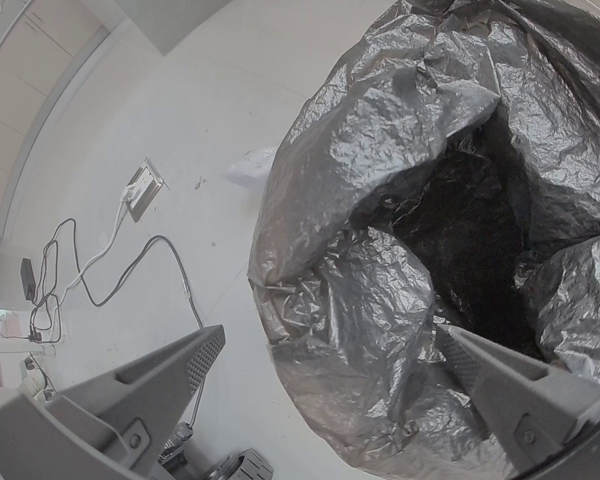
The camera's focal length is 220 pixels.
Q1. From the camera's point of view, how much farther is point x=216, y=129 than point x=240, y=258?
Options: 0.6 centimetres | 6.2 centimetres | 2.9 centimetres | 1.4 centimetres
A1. 6.2 centimetres

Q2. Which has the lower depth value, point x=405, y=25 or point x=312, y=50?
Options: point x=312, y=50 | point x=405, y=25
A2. point x=405, y=25

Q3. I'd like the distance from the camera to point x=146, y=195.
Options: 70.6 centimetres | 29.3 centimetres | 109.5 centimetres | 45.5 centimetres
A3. 45.5 centimetres

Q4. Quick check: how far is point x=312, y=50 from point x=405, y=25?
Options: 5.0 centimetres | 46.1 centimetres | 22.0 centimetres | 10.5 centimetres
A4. 46.1 centimetres

